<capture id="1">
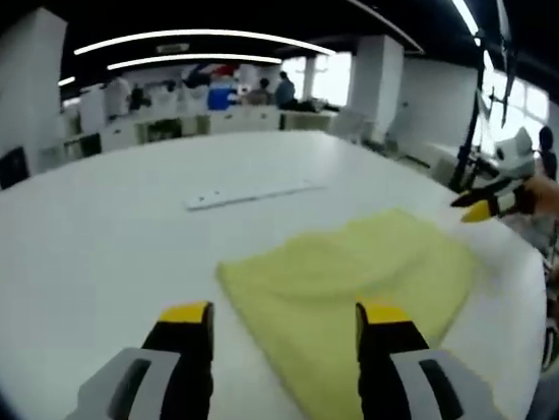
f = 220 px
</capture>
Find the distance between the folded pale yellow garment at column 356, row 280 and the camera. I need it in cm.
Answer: 22
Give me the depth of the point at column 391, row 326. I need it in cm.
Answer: 8
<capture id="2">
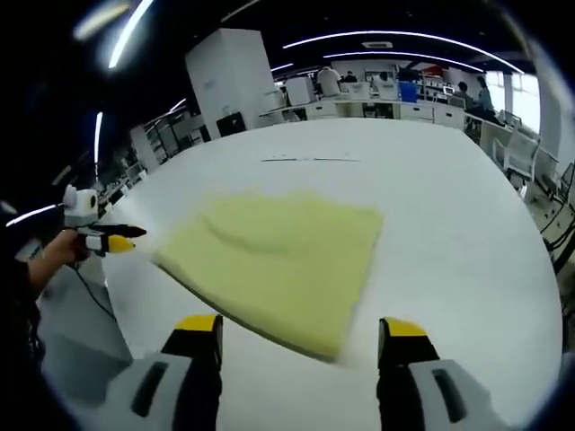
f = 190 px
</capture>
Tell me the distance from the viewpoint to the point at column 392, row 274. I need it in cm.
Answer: 19
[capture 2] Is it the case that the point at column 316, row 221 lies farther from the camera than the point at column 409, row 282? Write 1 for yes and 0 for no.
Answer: 1
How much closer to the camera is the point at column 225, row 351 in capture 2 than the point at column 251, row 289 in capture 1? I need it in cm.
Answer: 5
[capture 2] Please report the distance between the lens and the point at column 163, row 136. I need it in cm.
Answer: 426
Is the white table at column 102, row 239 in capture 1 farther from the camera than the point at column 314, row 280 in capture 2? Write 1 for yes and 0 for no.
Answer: 1
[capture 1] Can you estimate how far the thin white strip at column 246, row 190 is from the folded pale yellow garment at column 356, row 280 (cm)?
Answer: 27
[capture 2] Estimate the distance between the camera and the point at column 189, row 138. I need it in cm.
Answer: 466
